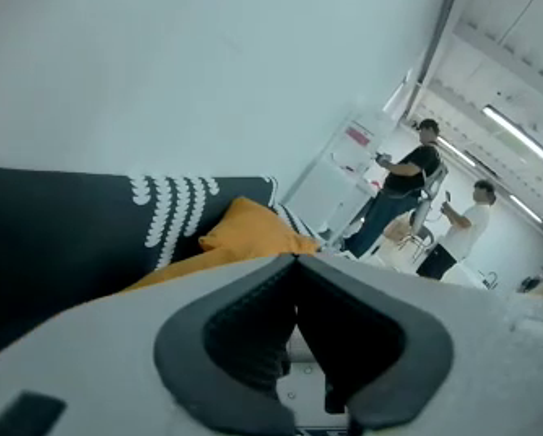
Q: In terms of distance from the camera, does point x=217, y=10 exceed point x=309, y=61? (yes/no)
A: no
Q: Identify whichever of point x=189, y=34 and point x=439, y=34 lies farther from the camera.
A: point x=439, y=34
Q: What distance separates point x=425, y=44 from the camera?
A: approx. 1890 millimetres
